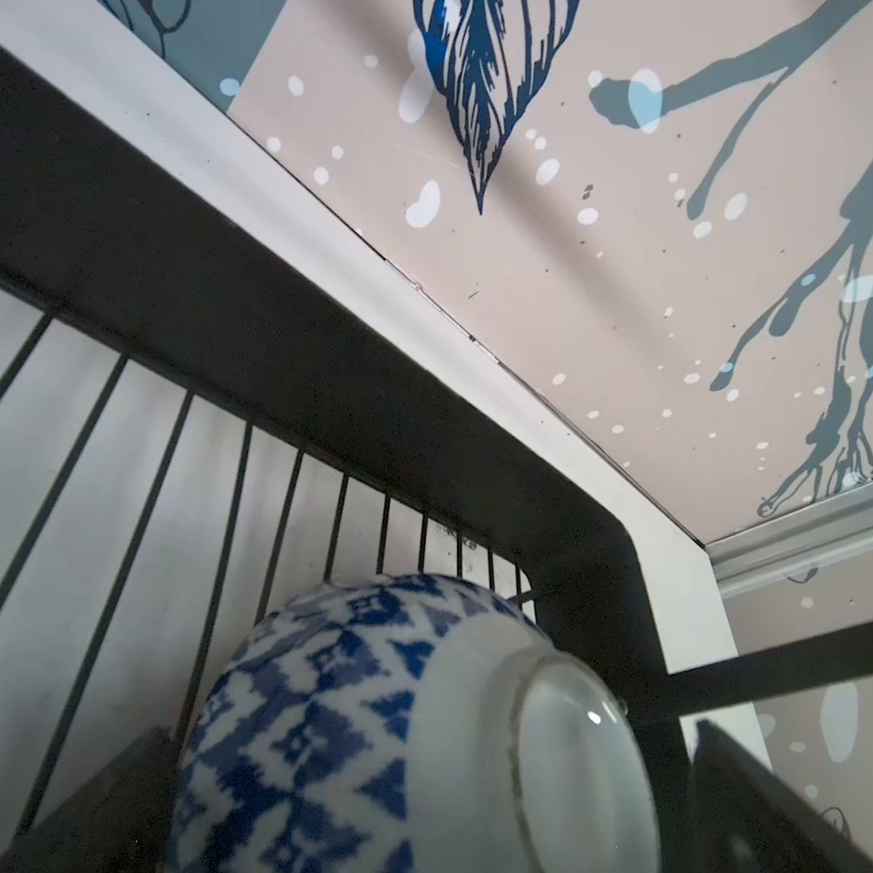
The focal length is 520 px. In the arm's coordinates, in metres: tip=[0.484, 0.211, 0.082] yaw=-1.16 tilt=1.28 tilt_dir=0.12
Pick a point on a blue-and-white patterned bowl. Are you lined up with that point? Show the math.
Blue-and-white patterned bowl: at (339, 772)
Spot straight below the gripper: (437, 755)
Error right in the image ~ -0.016 m
Error up in the image ~ -0.004 m
Image right, in the arm's axes = (cos(yaw), sin(yaw)) = (cos(-1.16), sin(-1.16)) = (0.399, -0.917)
Image up, in the arm's axes = (-sin(yaw), cos(yaw)) = (0.917, 0.399)
Move = error right * image right + error up * image up = -0.016 * (0.399, -0.917) + (-0.004) * (0.917, 0.399) = (-0.010, 0.013) m
Goal = tip + move = (0.484, 0.211) + (-0.010, 0.013) = (0.474, 0.224) m
Length of the move = sqrt((-0.010)**2 + 0.013**2) = 0.016 m
Lined up (within 0.02 m)? 0.016 < 0.02, so yes
